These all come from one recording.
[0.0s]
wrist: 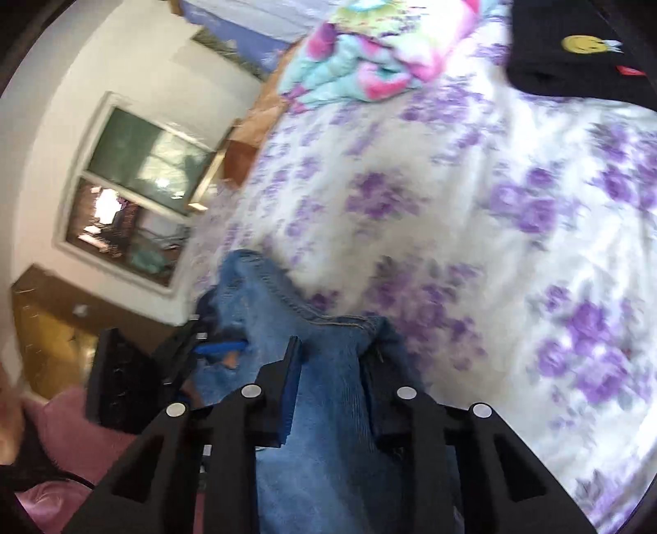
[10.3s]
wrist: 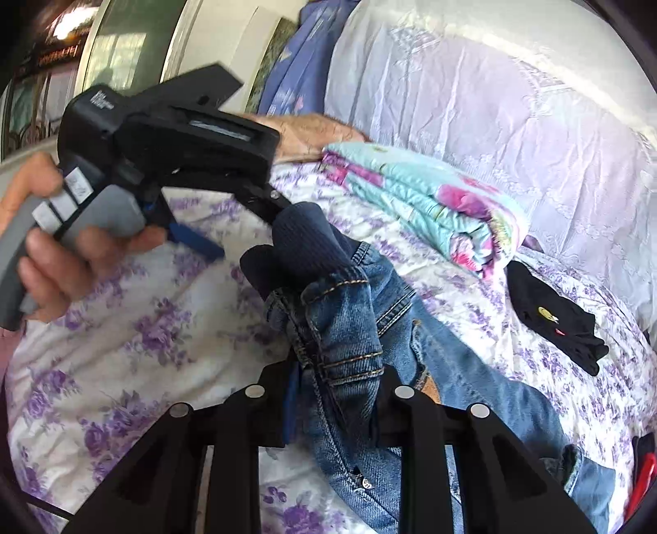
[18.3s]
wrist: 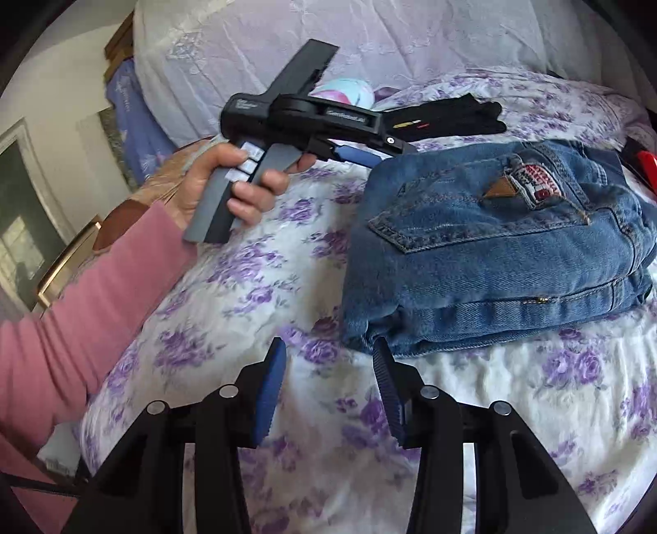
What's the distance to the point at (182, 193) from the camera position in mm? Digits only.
196
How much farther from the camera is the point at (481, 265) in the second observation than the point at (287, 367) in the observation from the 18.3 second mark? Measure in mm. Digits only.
196
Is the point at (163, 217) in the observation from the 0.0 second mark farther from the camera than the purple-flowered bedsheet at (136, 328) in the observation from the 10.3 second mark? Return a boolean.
True
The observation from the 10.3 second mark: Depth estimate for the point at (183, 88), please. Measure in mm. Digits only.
97
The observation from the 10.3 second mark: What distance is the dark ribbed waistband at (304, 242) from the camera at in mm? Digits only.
108
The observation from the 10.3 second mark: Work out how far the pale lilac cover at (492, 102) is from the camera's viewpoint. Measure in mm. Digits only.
494
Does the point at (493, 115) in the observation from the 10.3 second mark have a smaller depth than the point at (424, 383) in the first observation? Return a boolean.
False
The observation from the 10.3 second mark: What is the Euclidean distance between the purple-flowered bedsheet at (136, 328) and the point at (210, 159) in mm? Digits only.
122
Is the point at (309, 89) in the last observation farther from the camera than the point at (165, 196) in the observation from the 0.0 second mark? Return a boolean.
False
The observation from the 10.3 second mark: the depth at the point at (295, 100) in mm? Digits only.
1026
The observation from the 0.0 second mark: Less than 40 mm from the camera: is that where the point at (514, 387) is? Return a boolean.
False
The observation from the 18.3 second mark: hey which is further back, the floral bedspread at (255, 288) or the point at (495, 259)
floral bedspread at (255, 288)
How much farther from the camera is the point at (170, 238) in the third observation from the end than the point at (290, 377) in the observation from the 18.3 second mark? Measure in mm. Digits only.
1415
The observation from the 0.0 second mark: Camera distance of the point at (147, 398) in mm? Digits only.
163
